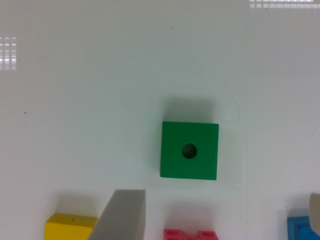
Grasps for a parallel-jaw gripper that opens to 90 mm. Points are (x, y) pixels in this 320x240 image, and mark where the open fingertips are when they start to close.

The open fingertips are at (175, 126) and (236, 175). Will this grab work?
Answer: No

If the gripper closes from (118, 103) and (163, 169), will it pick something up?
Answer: No

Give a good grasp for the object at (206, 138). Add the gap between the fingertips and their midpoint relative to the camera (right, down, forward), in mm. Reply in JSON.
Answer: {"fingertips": [[151, 147], [224, 149]], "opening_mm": 83, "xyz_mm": [31, 33, 347]}

